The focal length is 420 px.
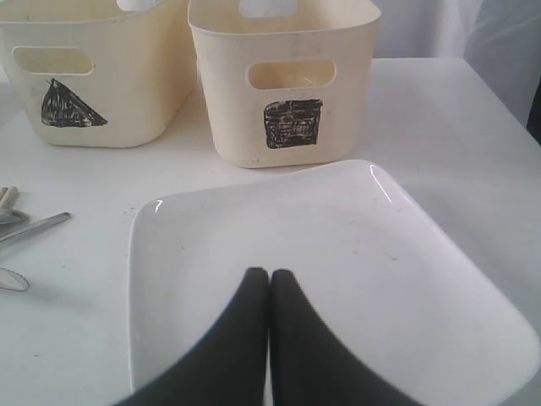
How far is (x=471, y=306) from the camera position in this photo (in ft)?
1.004

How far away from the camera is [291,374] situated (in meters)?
0.067

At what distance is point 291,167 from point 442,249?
0.607 feet

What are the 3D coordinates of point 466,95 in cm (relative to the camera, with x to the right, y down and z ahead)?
(27.6, -12.6, 59.0)

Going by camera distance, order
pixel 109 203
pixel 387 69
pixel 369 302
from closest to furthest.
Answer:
pixel 369 302 < pixel 109 203 < pixel 387 69

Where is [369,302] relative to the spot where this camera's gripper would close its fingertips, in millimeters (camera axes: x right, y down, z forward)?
(76, 57, 194)

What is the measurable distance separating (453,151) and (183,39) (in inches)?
14.65

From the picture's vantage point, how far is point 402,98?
59.3cm

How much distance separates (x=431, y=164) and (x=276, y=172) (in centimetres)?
16.9

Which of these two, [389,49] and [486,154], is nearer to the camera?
[486,154]

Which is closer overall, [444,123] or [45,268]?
[45,268]

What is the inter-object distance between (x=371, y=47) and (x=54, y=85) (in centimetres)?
32.9

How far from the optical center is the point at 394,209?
0.398 m

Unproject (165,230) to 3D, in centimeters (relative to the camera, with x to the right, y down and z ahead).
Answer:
(-9.8, 4.3, 39.3)

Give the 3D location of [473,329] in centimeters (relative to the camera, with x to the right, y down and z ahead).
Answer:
(14.2, 10.0, 29.2)

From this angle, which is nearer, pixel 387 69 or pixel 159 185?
pixel 159 185

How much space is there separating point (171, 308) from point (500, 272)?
0.850 feet

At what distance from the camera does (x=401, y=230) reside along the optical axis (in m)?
0.375

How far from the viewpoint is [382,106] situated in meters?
0.574

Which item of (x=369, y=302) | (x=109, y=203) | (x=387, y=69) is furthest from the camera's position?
(x=387, y=69)

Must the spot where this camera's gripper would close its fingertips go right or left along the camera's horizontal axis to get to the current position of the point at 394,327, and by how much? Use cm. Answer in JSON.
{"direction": "right", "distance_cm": 8.9}

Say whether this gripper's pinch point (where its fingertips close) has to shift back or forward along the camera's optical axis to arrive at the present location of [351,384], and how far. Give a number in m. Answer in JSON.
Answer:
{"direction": "back", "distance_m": 0.056}

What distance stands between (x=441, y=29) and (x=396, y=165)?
1.505ft

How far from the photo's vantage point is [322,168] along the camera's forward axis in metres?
0.441

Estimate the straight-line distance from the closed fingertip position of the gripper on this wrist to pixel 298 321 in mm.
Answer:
35

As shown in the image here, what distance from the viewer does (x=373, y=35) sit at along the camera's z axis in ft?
1.231

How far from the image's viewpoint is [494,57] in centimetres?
77.1
